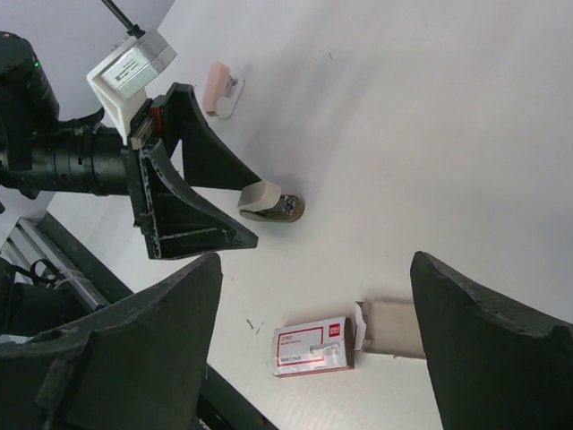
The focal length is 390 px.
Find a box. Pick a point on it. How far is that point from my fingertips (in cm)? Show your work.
Where the fingertips would meet: at (315, 260), depth ≈ 14.9 cm
Box: at (312, 347), depth ≈ 29.8 cm
Ahead = object depth − fingertip depth = 29.8 − 14.9 = 14.9 cm
Right of the fingertips ≈ -0.4 cm
Down from the fingertips ≈ 8.5 cm
Straight-line distance = √(ahead² + right² + down²) = √(14.9² + (-0.4)² + 8.5²) = 17.2 cm
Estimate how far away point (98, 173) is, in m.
0.281
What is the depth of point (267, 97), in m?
0.469
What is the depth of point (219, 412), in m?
0.340
